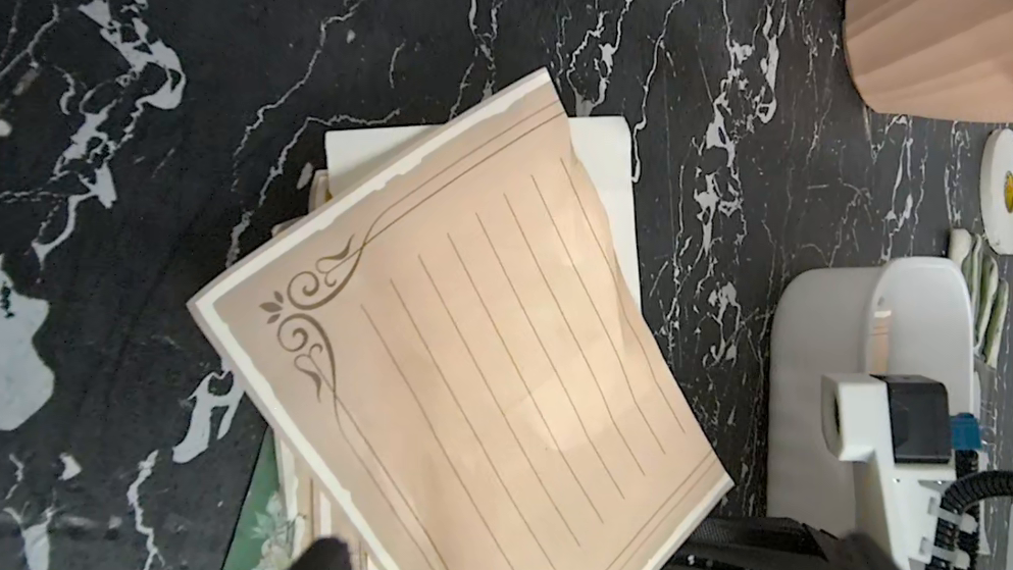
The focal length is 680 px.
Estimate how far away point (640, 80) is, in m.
0.32
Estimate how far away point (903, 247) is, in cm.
53.4
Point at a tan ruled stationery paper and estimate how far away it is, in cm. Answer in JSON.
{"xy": [429, 333], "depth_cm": 21.5}
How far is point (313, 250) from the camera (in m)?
0.19
